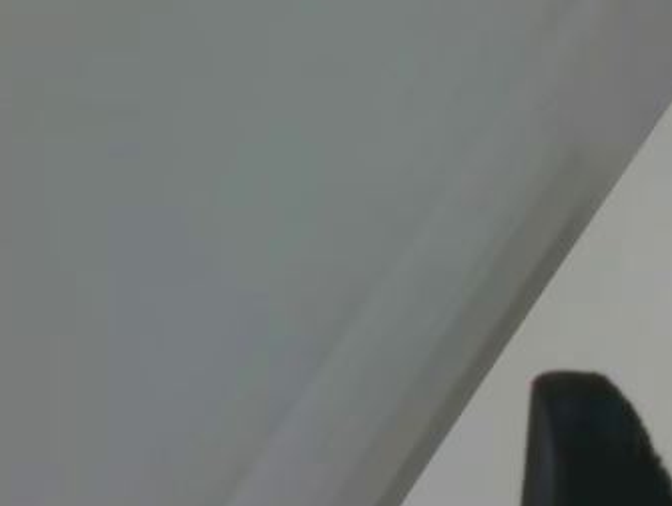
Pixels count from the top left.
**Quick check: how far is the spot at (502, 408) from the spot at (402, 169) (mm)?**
153 mm.

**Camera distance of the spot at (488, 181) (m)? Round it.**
0.82 m.

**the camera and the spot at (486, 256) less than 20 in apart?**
Nope.

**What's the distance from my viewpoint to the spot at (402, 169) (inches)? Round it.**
29 in.

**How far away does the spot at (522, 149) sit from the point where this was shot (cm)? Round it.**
84 cm.

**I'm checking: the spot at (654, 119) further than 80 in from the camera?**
Nope.

